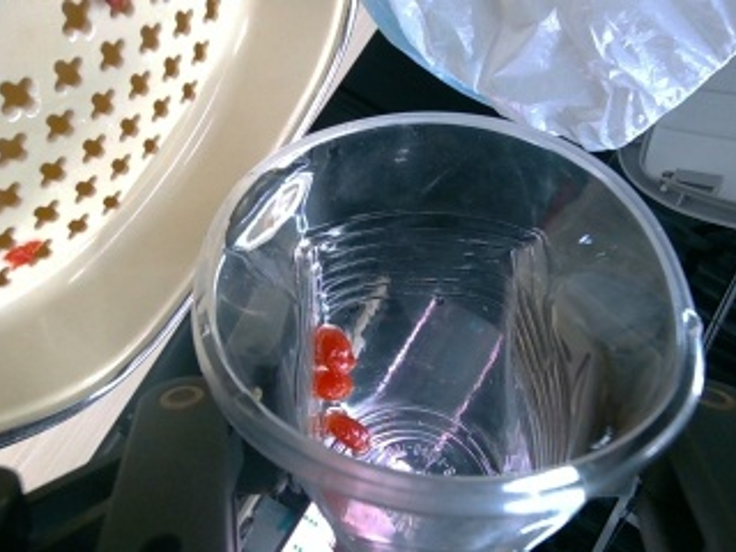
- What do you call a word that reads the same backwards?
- A palindrome
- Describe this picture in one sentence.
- A clear plastic cup with a few small, shiny red pieces inside sits beside a cream perforated strainer and a crinkled plastic bag.
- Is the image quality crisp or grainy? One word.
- Grainy
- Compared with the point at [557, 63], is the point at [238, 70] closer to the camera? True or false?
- True.
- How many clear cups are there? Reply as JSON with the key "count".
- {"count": 1}
